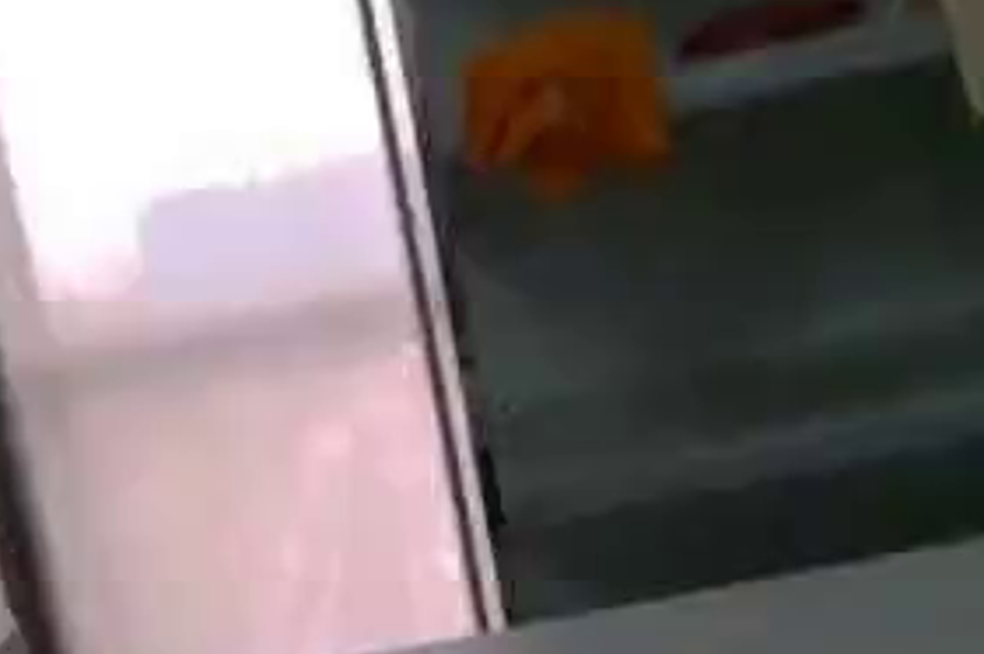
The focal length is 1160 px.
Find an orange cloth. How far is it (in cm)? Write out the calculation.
Position in the image: (565, 85)
Endpoints: (468, 120), (658, 89)
Size in pixels = sqrt((658 - 468)^2 + (120 - 89)^2) = 193 px
Physical size ≈ 17.6 cm
Distance = focal length * physical size / size in pixels = 1160 * 17.6 / 193 = 105.8 cm
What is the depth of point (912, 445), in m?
1.111
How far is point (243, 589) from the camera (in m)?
1.797
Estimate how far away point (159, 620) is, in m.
1.821
